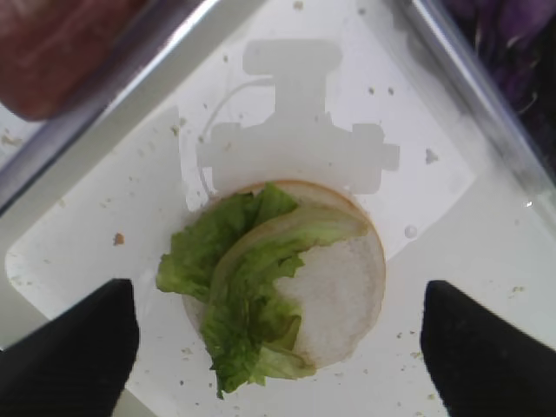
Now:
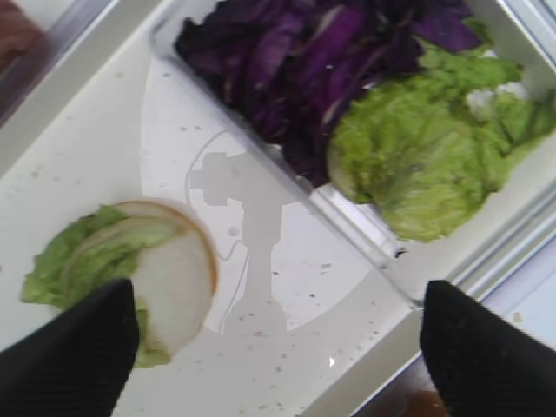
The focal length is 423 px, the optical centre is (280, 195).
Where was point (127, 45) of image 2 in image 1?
out of view
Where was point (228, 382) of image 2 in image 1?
[369, 401]
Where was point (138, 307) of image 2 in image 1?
[292, 312]
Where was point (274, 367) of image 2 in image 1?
[426, 393]
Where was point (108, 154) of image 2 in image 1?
[274, 118]
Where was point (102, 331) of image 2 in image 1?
on the gripper
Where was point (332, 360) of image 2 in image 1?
hidden
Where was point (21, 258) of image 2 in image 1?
[151, 232]
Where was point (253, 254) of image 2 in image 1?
[431, 262]
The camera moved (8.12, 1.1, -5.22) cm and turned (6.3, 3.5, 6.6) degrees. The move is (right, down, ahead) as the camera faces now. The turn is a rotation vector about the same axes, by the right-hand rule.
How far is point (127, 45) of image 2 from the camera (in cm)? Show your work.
In image 1: out of view, so can't triangulate
Depth: about 23.1 cm
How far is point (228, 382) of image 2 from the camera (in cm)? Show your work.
In image 1: (369, 401)
Lens distortion: small
With the camera's turn undone = (369, 401) rotated by (-6.3, -3.5, -6.6) degrees = (374, 448)
Shift in x = 374 - 228 = 146 px
Pixels from centre = 374 - 280 = 94 px
Depth = (focal length * move right - pixels from centre * move ahead) / shift = (423 * 8.12 - 94 * (-5.22)) / 146 = (3434.76 - (-490.68)) / 146 = 3925.44 / 146 = 26.9 cm
